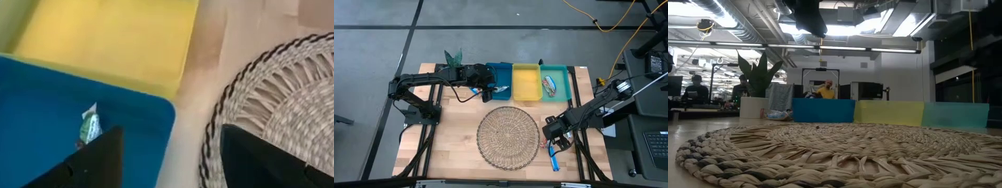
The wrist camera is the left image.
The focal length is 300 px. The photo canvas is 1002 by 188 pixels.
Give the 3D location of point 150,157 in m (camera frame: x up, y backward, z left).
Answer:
(-0.073, -0.355, 0.020)

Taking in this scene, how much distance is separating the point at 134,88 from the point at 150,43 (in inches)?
3.37

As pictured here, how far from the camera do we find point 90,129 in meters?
0.343

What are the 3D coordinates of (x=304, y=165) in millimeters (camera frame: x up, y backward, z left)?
(-17, -77, -33)

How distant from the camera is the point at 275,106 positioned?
375mm

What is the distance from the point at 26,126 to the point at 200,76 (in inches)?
9.09

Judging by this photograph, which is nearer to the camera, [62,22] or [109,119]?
[109,119]

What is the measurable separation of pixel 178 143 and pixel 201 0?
0.721 feet

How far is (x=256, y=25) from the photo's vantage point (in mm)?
432

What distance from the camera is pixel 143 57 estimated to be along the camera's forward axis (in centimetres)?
41.2

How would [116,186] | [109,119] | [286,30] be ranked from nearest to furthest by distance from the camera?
[116,186] → [109,119] → [286,30]

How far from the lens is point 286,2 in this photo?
0.449 meters

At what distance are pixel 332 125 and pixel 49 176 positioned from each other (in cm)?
36.7

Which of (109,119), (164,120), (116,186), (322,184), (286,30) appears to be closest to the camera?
(322,184)

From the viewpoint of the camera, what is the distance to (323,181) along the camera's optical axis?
0.068m

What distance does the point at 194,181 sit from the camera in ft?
1.126

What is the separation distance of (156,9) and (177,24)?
0.043 m

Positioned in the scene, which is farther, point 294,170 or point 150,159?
point 150,159

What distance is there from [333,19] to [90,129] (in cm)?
35.7

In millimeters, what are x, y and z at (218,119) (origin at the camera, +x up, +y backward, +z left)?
(-30, -369, -59)

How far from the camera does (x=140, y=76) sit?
0.400m

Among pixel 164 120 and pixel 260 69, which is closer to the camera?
pixel 164 120

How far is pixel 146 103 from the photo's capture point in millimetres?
331
